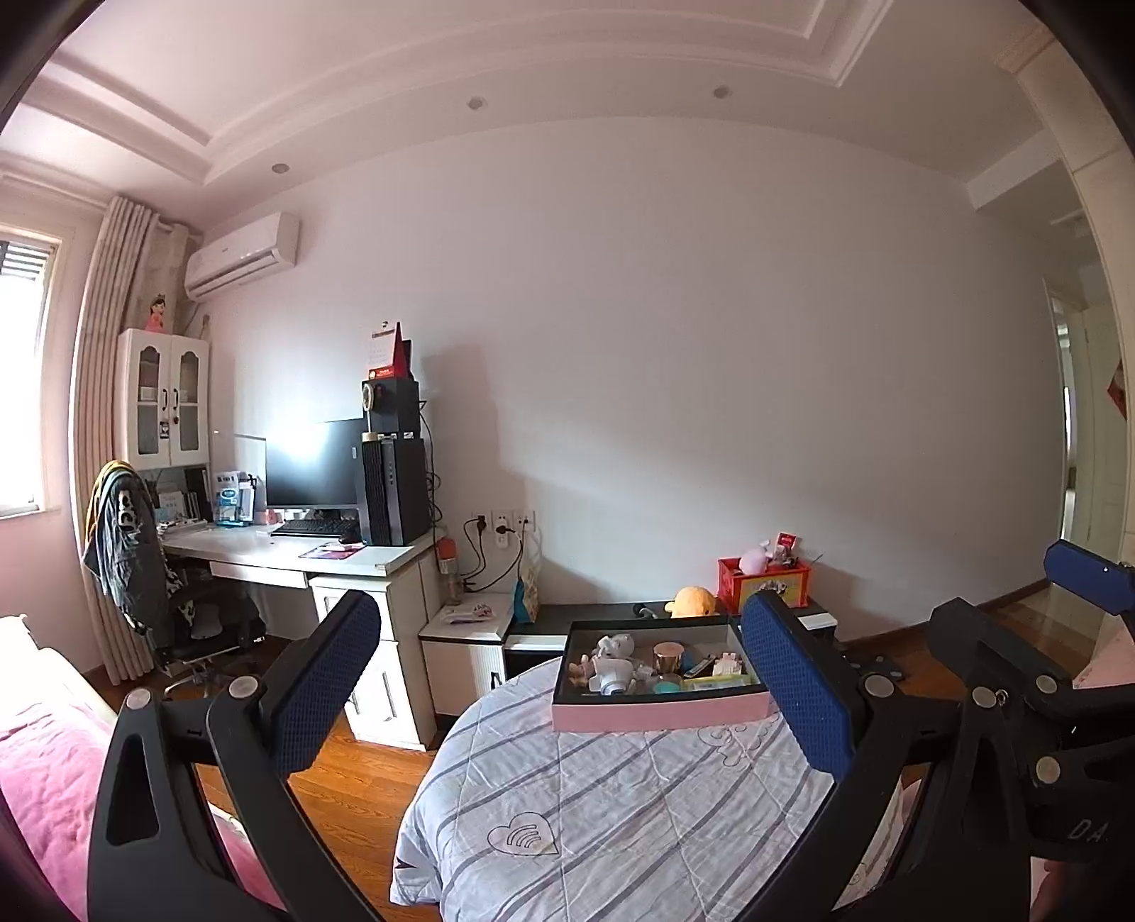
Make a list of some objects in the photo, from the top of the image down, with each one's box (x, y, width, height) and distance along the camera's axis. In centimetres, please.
1. white air conditioner: [185, 213, 114, 88]; 157.4 cm
2. black speaker: [361, 377, 59, 58]; 143.3 cm
3. black computer monitor: [265, 418, 100, 91]; 161.1 cm
4. black computer tower: [357, 432, 74, 114]; 139.4 cm
5. black keyboard: [272, 519, 86, 19]; 161.9 cm
6. red box: [716, 557, 96, 57]; 143.2 cm
7. orange plush toy: [665, 587, 51, 31]; 137.2 cm
8. pink box: [552, 616, 224, 117]; 48.3 cm
9. white plush toy: [594, 633, 41, 26]; 63.2 cm

